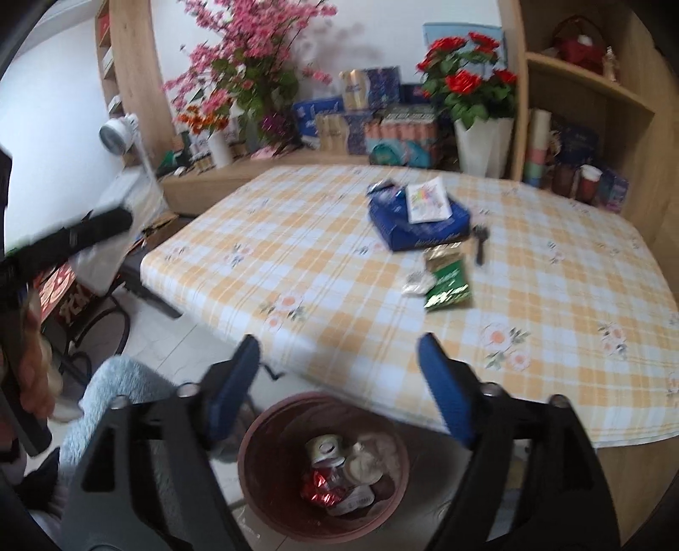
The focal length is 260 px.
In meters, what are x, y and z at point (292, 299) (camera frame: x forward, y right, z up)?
(0.349, -0.065, -0.038)

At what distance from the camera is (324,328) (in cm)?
30.6

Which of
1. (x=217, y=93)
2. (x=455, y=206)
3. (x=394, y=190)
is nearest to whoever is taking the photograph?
(x=455, y=206)

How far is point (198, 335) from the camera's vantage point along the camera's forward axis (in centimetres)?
96.2

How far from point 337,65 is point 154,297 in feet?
4.51

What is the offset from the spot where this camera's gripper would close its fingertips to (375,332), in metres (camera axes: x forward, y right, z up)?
(0.162, 0.039, -0.033)

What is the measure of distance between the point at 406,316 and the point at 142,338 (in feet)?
4.16

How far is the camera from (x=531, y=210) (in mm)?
438

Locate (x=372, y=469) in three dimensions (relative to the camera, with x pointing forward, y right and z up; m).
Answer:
(0.458, 0.073, -0.442)

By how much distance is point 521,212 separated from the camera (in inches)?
17.10

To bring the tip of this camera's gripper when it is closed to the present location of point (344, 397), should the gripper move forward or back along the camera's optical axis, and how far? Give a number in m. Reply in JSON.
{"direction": "forward", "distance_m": 0.131}

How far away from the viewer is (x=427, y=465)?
0.49 meters

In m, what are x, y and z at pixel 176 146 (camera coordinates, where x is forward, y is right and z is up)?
(1.543, -1.254, 0.963)

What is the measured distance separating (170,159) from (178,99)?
0.90 m

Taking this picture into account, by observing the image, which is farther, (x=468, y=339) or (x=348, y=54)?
(x=348, y=54)

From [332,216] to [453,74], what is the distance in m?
0.45

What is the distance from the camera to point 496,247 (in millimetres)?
368

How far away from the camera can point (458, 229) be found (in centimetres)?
37.6

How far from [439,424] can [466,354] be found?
0.08m

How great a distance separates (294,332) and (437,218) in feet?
0.95

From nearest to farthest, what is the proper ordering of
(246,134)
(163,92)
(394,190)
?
(394,190) < (246,134) < (163,92)

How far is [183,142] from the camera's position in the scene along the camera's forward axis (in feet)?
4.87

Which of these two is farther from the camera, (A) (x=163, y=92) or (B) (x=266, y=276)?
(A) (x=163, y=92)

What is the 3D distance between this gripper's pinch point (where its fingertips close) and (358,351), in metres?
0.15

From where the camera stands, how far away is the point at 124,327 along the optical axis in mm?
1010

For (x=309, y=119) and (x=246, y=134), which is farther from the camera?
(x=246, y=134)

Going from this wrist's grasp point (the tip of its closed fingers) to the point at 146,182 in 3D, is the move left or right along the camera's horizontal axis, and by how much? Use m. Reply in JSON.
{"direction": "left", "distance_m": 0.119}
